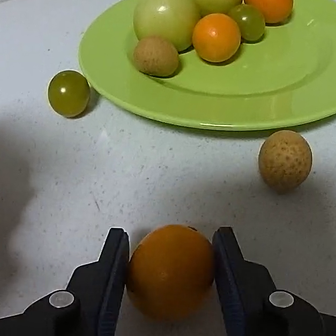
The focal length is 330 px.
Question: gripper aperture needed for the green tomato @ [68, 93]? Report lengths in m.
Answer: roughly 0.027 meters

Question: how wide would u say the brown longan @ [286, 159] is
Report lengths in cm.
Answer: roughly 2.7 centimeters

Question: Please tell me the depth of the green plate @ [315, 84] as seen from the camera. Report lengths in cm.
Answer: roughly 18.1 centimeters

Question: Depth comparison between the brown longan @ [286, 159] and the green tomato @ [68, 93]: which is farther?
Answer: the green tomato

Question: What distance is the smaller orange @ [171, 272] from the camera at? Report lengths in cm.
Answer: roughly 9.8 centimeters

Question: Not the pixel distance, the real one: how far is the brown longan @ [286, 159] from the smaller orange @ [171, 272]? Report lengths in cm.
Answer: roughly 7.1 centimeters

